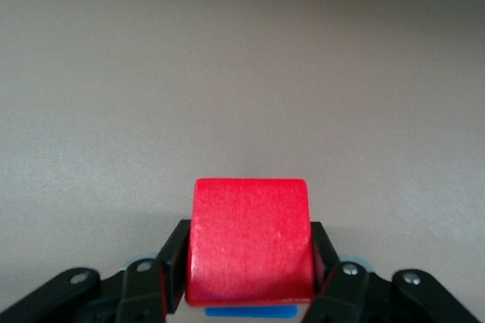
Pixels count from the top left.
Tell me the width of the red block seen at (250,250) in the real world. 2.0 inches.
